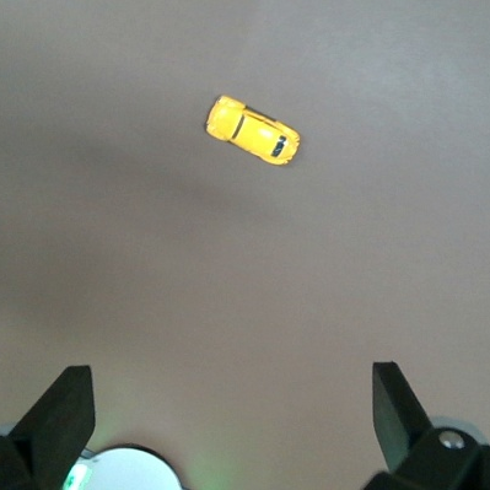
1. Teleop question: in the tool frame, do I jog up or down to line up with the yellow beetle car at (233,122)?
up
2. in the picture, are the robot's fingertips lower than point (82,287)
yes
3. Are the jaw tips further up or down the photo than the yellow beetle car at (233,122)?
down
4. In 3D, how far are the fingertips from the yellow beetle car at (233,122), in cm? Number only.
38
